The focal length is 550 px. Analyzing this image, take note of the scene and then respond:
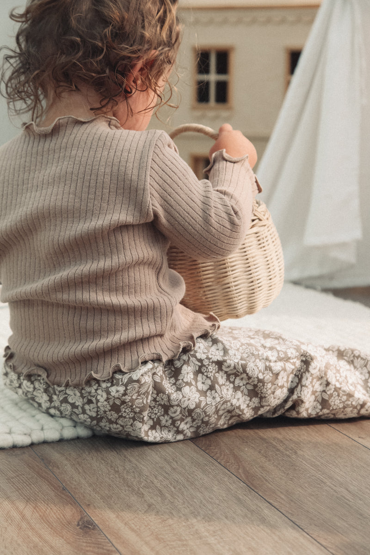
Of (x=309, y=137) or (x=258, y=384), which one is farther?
(x=309, y=137)

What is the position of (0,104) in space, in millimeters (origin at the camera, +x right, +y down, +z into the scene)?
(-519, -488, 1554)

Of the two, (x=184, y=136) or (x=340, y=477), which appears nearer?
(x=340, y=477)

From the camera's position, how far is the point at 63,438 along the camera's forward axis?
2.77 feet

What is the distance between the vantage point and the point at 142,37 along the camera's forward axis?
754 mm

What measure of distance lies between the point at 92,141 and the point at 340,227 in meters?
1.42

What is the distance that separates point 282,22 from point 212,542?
21.4 feet

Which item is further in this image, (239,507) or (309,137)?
(309,137)

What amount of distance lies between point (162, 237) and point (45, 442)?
1.18ft

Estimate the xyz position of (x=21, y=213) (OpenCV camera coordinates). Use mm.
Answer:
(-226, -88, 763)

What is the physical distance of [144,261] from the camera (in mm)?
772

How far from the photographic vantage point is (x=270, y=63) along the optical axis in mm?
6457

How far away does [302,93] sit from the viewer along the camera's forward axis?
2111mm

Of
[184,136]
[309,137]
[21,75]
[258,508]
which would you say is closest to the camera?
[258,508]

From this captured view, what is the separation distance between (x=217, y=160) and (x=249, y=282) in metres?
0.22

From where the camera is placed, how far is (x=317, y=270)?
7.06 ft

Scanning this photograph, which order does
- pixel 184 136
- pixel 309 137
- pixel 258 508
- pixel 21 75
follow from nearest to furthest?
pixel 258 508 → pixel 21 75 → pixel 309 137 → pixel 184 136

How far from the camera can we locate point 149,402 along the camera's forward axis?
801 millimetres

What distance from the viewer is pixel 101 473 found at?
76 cm

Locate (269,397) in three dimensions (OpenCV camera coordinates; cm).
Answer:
(13, 19, 86)

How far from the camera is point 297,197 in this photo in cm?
217

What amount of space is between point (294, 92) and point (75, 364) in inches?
65.4

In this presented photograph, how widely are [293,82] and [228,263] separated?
144 cm
